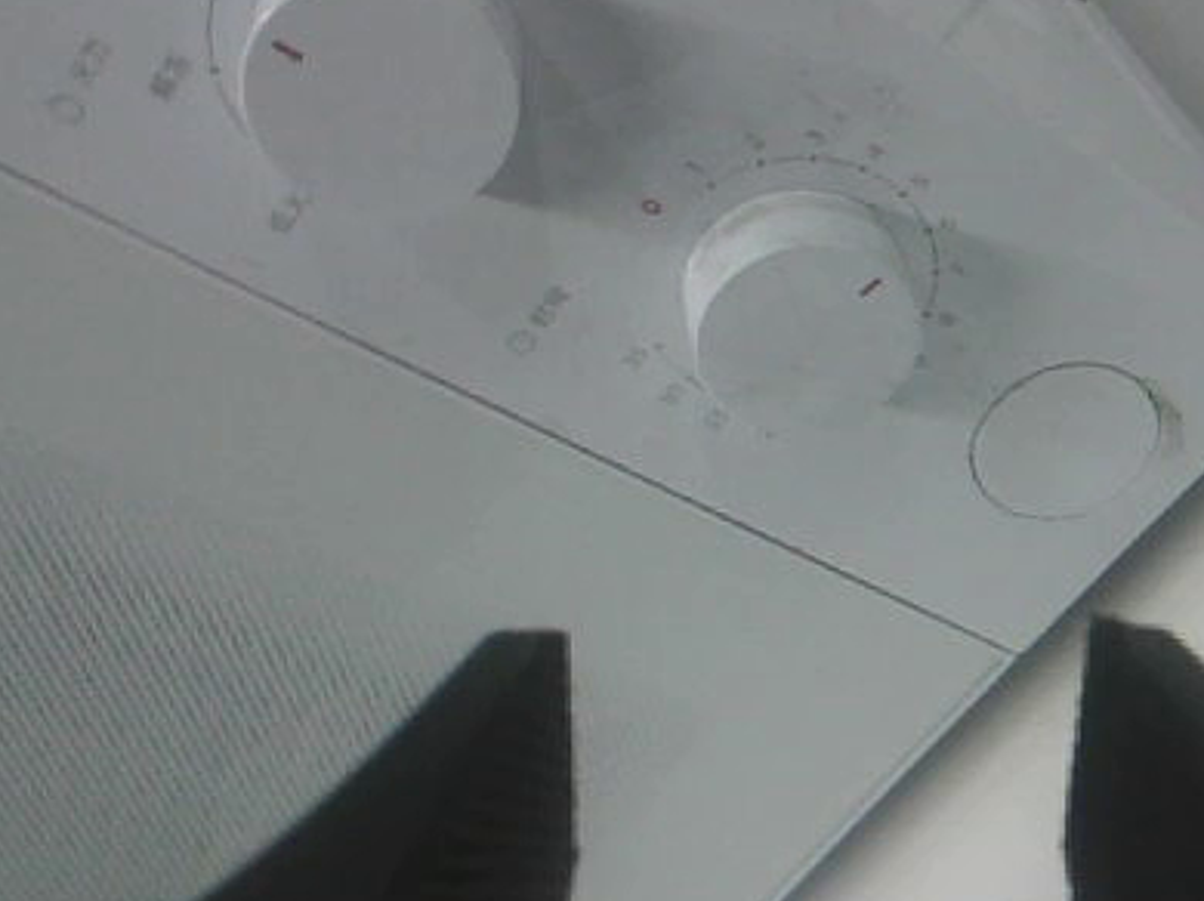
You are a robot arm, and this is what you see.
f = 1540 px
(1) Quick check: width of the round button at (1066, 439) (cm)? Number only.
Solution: 3.4
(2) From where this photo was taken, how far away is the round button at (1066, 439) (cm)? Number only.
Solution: 28.0
